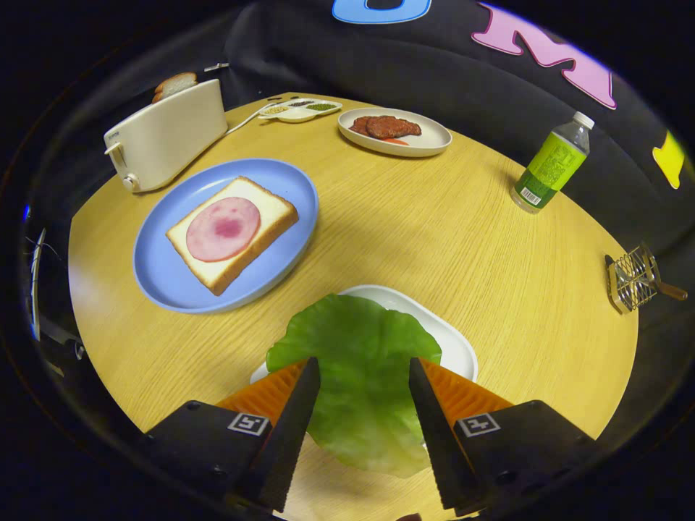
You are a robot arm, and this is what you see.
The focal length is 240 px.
the white tray at pixel (455, 344) compared to the surface at (295, 283), nearer ... the white tray at pixel (455, 344)
the surface at (394, 297) z distance from camera ... 8 inches
measured depth of the surface at (253, 237) ... 8 inches
Euclidean the surface at (394, 297)–the white tray at pixel (455, 344) ... 3 inches
